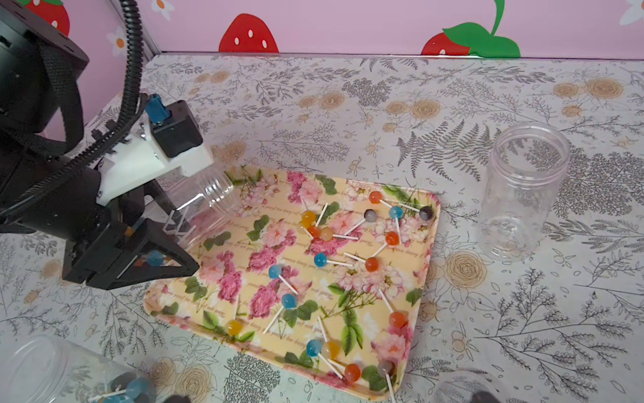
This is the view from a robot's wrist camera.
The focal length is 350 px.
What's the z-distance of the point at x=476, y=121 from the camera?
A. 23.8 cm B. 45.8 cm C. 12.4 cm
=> B
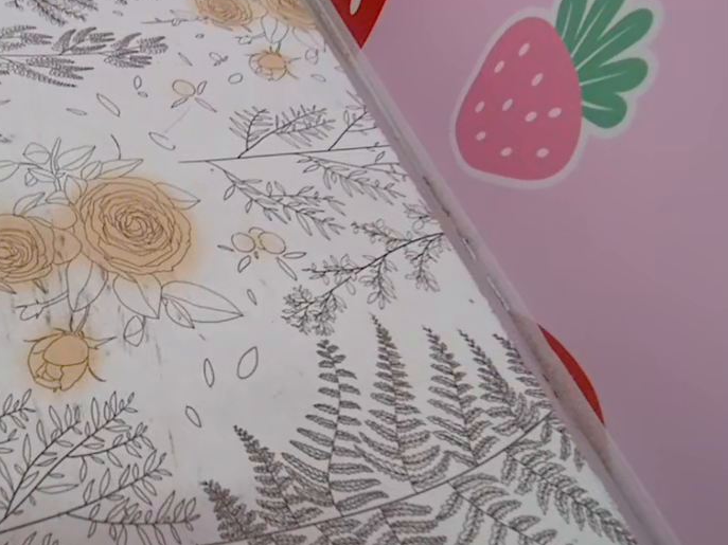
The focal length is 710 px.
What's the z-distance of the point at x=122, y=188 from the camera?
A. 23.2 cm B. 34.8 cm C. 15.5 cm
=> A
